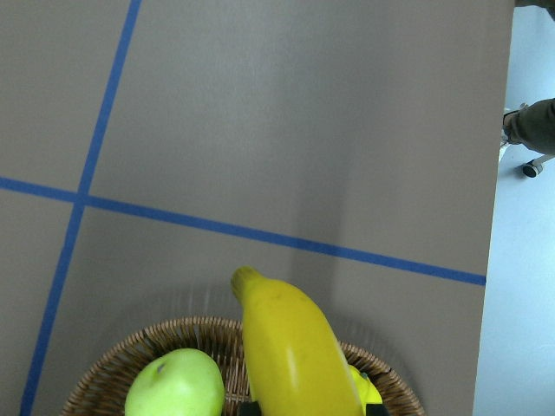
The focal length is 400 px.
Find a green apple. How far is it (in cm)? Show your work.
Location: (173, 385)
Endpoints: (133, 382), (223, 382)
Apparent span = 223 − 133 = 90 px
True span ≈ 7.1 cm
Distance from the camera = focal length × true span / apparent span = 400 × 7.1 / 90 = 31.6 cm
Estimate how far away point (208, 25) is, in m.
0.410
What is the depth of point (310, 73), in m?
0.415
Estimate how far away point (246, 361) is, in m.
0.164
